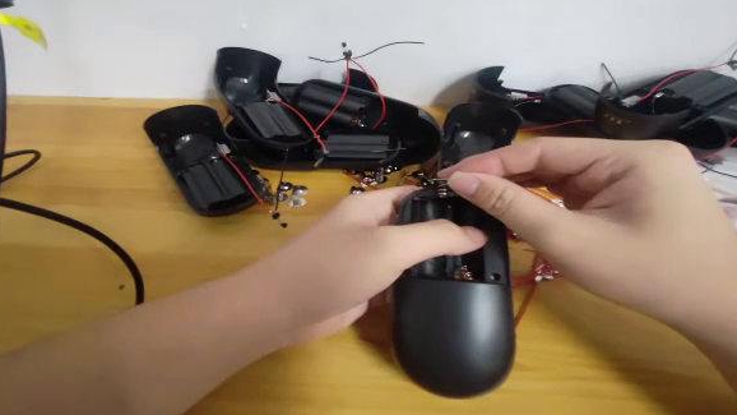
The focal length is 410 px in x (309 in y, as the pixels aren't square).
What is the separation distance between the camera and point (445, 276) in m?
0.226

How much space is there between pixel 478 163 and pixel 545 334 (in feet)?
0.484

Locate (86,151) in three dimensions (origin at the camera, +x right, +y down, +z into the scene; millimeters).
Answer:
(-261, -69, 353)

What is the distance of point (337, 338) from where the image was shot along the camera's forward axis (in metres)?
0.249

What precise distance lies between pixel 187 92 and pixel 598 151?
388mm

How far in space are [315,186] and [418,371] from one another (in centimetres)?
18.8

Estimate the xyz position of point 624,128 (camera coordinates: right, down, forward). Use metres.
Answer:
(0.197, -0.083, 0.324)

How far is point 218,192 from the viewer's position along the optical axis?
287mm

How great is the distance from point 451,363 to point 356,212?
102mm

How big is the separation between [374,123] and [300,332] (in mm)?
227

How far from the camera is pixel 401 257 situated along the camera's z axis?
0.612 feet

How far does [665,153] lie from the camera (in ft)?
0.539

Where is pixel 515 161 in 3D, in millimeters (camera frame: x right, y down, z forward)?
(70, -30, 198)

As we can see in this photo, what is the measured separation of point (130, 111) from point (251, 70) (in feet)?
0.513

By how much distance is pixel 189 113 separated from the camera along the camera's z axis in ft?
1.046

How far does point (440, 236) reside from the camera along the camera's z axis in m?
0.193

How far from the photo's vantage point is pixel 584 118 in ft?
1.170

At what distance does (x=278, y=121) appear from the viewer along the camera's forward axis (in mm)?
314
